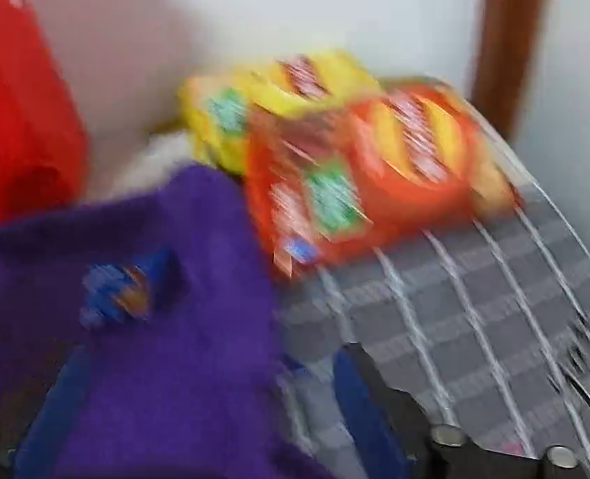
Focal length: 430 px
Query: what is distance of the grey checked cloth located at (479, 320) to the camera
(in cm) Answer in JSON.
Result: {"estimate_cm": 25.9}
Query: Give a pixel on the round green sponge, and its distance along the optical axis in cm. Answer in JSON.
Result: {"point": null, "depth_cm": null}
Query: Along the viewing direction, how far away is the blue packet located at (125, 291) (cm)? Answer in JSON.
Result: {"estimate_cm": 25.7}
